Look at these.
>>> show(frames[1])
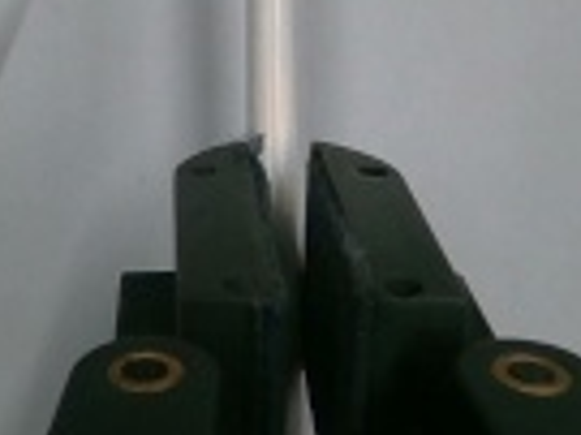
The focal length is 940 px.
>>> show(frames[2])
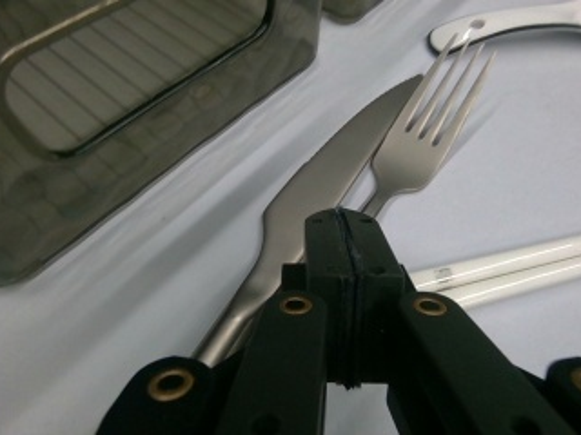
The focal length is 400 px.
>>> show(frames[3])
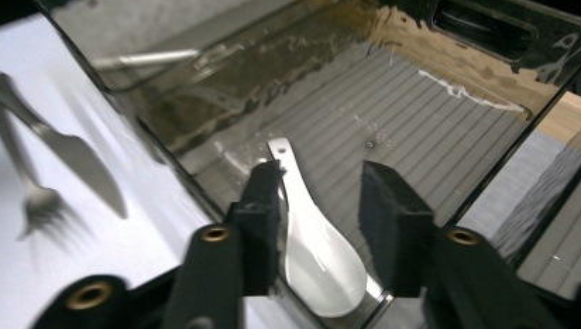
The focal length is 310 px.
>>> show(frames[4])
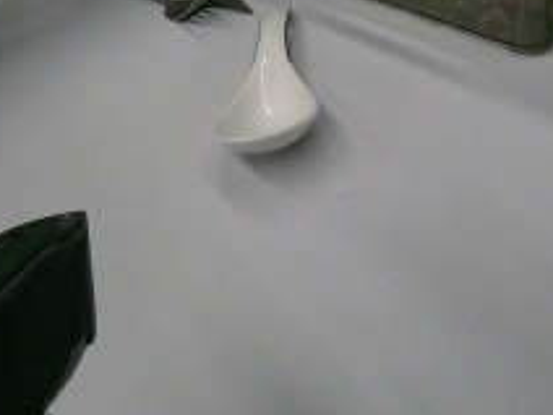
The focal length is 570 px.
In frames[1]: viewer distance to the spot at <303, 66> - 14cm
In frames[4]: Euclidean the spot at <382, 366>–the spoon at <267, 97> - 13cm
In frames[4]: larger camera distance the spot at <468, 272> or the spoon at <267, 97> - the spoon at <267, 97>
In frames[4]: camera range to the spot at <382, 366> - 16cm
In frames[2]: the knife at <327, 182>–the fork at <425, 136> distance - 5cm
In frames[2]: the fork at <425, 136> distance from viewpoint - 16cm
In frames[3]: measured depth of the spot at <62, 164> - 24cm
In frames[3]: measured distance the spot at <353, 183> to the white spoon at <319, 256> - 7cm
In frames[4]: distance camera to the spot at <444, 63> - 24cm
